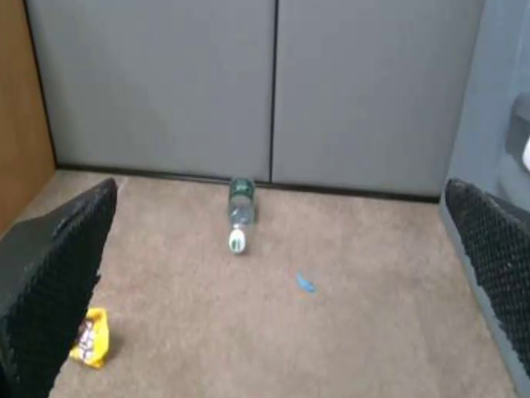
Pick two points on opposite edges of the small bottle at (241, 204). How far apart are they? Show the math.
Real size ≈ 15.0 cm
Opposite edges: (241, 178), (241, 252)
Size in the image = 252 − 178 = 74 px
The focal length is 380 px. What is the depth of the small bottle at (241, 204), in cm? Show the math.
Distance = focal length × real size / size in the image = 380 × 15.0 / 74 = 77.0 cm
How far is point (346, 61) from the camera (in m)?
0.80
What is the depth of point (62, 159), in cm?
100.4
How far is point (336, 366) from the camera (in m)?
0.56
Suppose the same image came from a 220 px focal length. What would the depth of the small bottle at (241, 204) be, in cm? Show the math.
Distance = focal length × real size / size in the image = 220 × 15.0 / 74 = 44.6 cm
